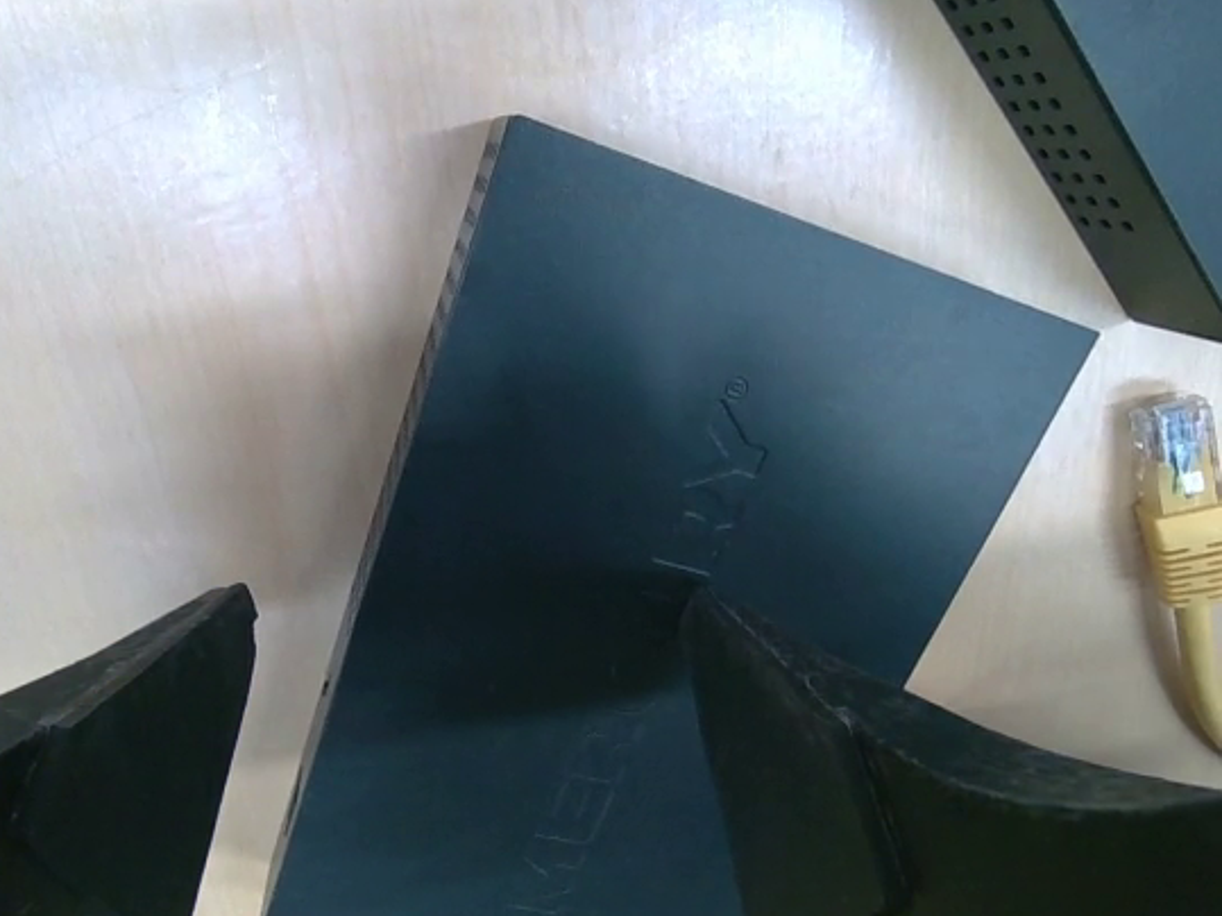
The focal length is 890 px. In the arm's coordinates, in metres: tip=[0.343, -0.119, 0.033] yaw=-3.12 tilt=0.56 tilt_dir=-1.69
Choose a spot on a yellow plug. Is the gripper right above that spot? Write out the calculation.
Yellow plug: at (1173, 431)
Going straight down, the gripper lands at: (467, 603)
Offset right in the picture ≈ 0.139 m
Offset up in the picture ≈ 0.021 m
Picture right, in the arm's axes = (cos(yaw), sin(yaw)) = (cos(-3.12), sin(-3.12)) = (-1.000, -0.022)
Picture up, in the arm's axes = (-sin(yaw), cos(yaw)) = (0.022, -1.000)
Move = offset right · picture right + offset up · picture up = 0.139 · (-1.000, -0.022) + 0.021 · (0.022, -1.000) = (-0.139, -0.024) m
Target = tip + move = (0.343, -0.119) + (-0.139, -0.024) = (0.204, -0.143) m
Length of the move = √((-0.139)² + (-0.024)²) = 0.141 m
Lined up (within 0.02 m)? 0.141 ≥ 0.02, so no
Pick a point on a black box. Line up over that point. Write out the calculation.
Black box: at (681, 386)
Going straight down, the gripper lands at: (467, 603)
Offset right in the picture ≈ 0.032 m
Offset up in the picture ≈ 0.037 m
Picture right, in the arm's axes = (cos(yaw), sin(yaw)) = (cos(-3.12), sin(-3.12)) = (-1.000, -0.022)
Picture up, in the arm's axes = (-sin(yaw), cos(yaw)) = (0.022, -1.000)
Move = offset right · picture right + offset up · picture up = 0.032 · (-1.000, -0.022) + 0.037 · (0.022, -1.000) = (-0.031, -0.038) m
Target = tip + move = (0.343, -0.119) + (-0.031, -0.038) = (0.312, -0.157) m
Length of the move = √((-0.031)² + (-0.038)²) = 0.049 m
Already lined up (within 0.02 m)? 0.049 ≥ 0.02, so no
